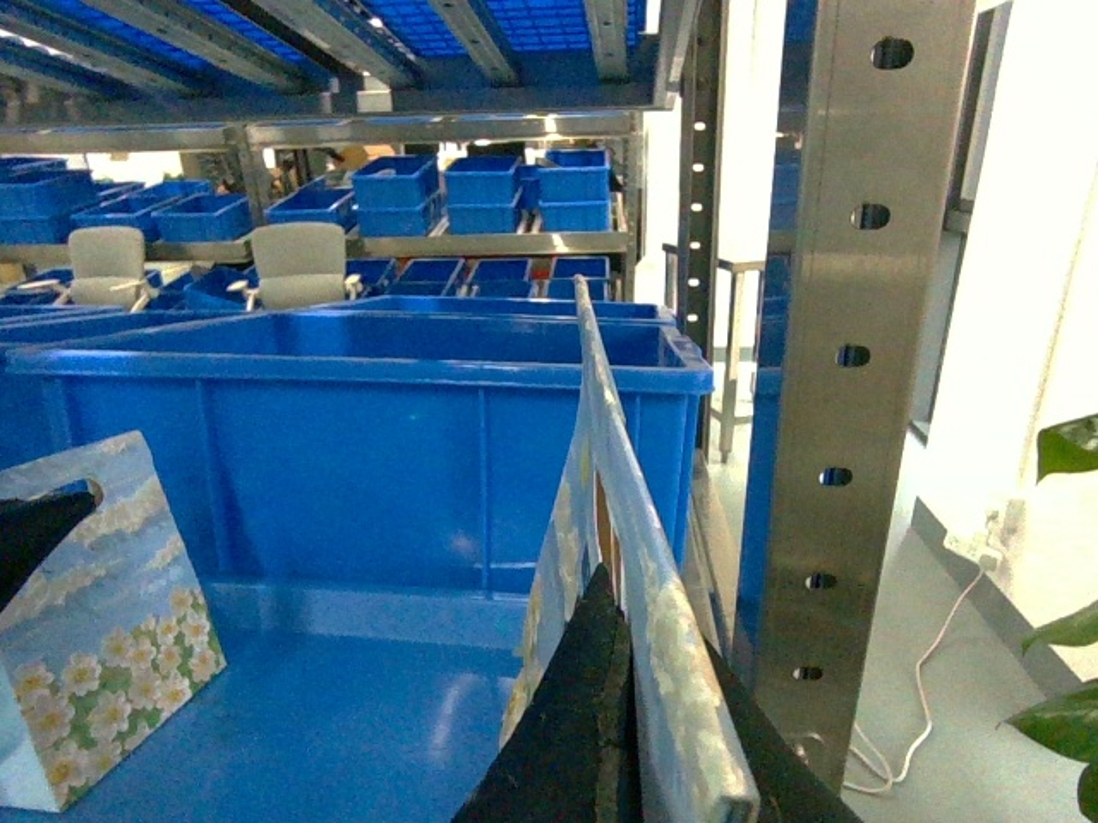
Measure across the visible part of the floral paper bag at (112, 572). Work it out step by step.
Actual size: about 16.8 cm
Edge pixels: (112, 439), (112, 767)
Size in the image = 767 - 439 = 328 px
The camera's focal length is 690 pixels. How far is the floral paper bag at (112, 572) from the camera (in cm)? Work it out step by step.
Depth = focal length * actual size / size in the image = 690 * 16.8 / 328 = 35.3 cm
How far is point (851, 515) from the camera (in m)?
0.274
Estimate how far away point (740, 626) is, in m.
0.339
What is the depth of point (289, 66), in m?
0.925
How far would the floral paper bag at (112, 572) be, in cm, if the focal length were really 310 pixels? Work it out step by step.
Depth = focal length * actual size / size in the image = 310 * 16.8 / 328 = 15.9 cm
